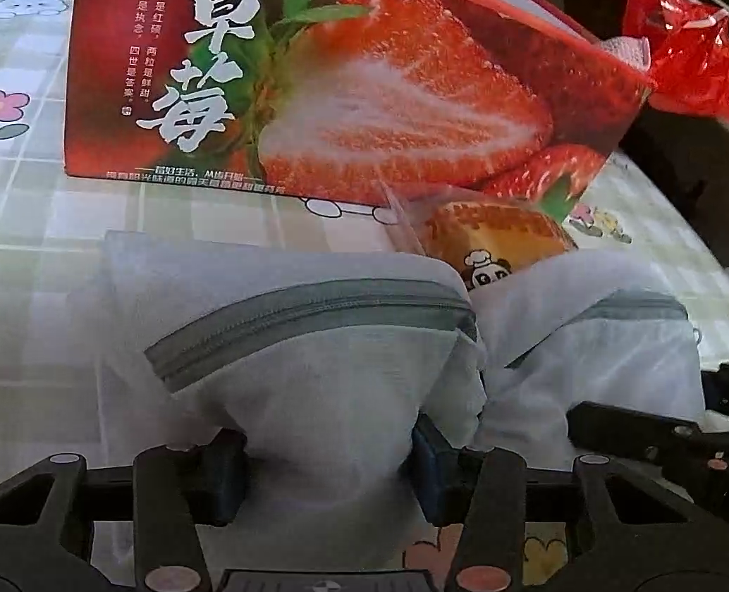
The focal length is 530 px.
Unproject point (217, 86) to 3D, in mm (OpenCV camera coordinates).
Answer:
(-60, -88, 202)

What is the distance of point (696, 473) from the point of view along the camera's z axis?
146mm

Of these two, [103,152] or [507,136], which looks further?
[507,136]

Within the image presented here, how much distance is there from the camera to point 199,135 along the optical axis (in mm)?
219

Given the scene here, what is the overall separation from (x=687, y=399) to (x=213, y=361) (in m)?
0.179

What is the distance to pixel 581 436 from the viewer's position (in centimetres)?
17.0

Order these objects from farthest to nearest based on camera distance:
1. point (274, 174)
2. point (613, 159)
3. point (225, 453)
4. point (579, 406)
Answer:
point (613, 159) → point (274, 174) → point (579, 406) → point (225, 453)

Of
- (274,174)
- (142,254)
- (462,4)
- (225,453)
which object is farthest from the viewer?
(274,174)

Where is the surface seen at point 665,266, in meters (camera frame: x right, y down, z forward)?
(0.258, -0.025, 0.399)

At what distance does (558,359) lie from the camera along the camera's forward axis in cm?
17.0

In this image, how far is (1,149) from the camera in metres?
0.209

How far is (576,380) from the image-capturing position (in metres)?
0.171

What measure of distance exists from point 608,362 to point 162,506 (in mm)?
155

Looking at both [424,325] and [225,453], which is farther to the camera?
[424,325]

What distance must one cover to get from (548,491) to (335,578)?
0.156 feet

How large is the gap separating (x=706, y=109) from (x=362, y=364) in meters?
0.468

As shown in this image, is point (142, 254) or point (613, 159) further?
point (613, 159)

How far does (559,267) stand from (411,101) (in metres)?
0.105

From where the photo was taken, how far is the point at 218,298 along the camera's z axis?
11.3 centimetres

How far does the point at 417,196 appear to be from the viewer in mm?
273

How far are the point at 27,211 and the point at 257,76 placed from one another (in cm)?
11.5

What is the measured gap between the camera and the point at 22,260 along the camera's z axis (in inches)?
6.90

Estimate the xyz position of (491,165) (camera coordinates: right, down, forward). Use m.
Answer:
(0.070, -0.071, 0.279)
